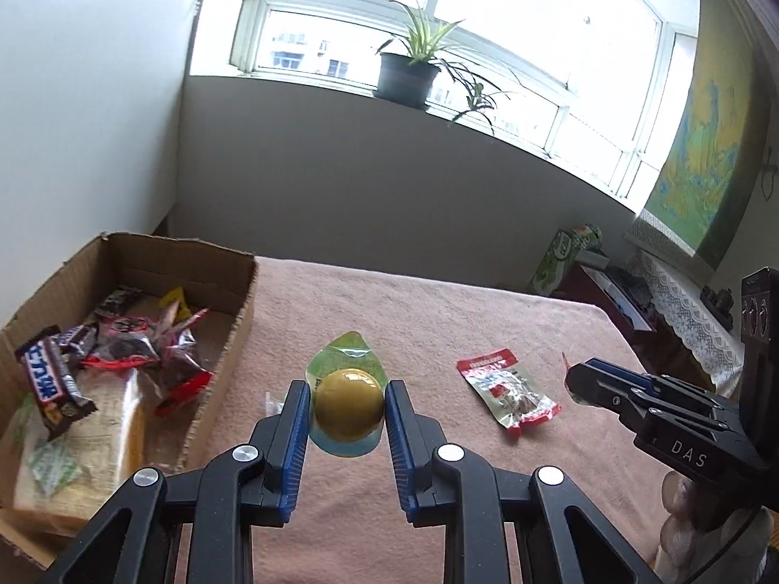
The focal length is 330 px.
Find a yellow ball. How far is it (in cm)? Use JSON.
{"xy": [349, 399], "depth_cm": 10.8}
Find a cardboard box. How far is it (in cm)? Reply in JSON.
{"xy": [219, 279], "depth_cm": 27.8}
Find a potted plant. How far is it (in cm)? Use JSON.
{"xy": [406, 78], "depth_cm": 62.0}
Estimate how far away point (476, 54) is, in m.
1.143
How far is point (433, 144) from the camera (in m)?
0.719
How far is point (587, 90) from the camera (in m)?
1.227
